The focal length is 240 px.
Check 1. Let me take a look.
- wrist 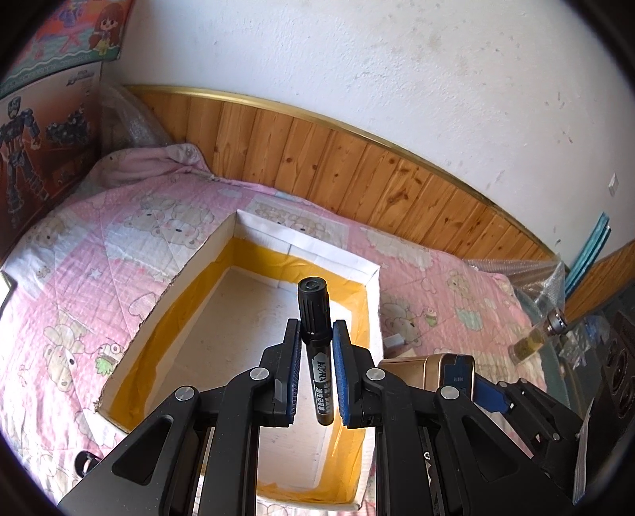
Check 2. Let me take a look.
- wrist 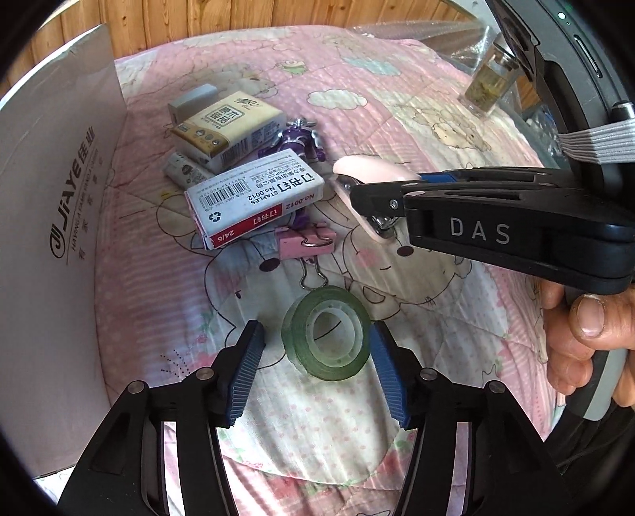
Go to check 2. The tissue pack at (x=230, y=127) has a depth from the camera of 0.144 meters.
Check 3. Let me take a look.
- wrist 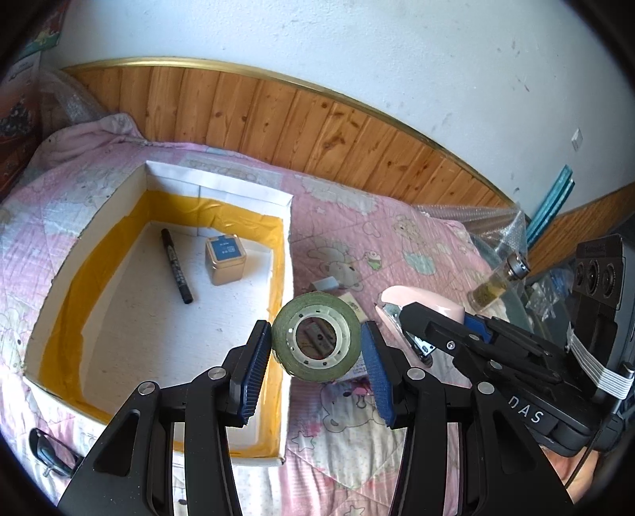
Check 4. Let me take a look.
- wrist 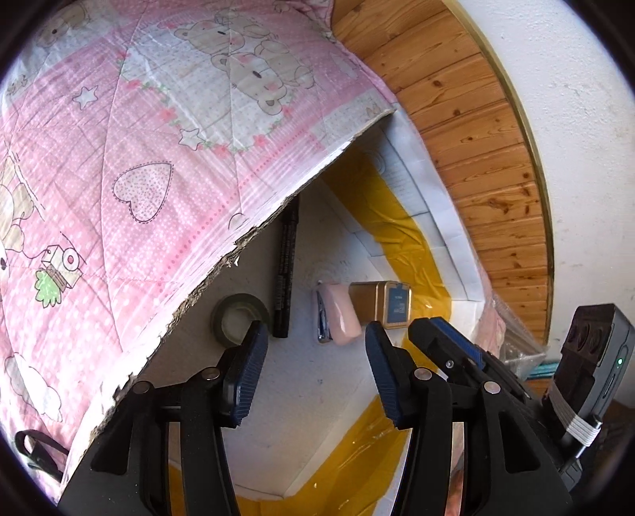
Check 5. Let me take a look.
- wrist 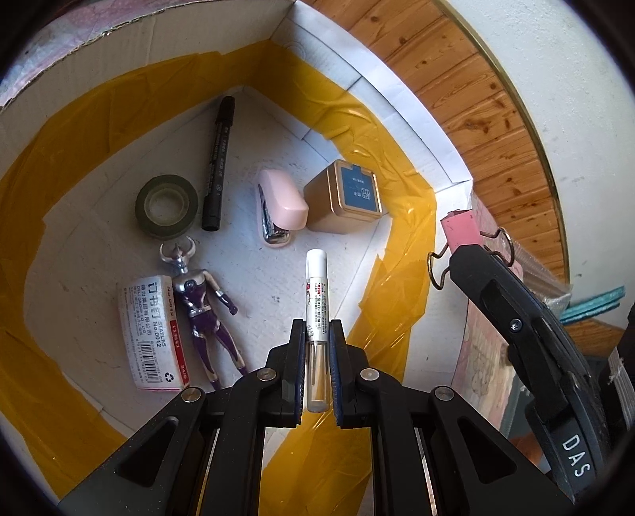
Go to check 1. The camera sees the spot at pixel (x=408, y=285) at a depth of 0.538 meters.
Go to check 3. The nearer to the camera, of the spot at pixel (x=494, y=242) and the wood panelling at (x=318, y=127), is the wood panelling at (x=318, y=127).
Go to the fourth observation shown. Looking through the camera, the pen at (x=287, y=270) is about 0.205 meters away.
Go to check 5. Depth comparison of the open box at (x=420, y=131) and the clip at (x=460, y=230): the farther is the open box.
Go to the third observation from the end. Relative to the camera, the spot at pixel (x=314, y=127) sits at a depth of 0.536 meters.
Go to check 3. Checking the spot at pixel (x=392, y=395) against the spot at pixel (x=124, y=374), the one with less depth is the spot at pixel (x=392, y=395).
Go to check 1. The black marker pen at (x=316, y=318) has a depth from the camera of 0.110 meters.
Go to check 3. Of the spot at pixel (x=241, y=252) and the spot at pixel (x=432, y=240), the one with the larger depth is the spot at pixel (x=432, y=240).
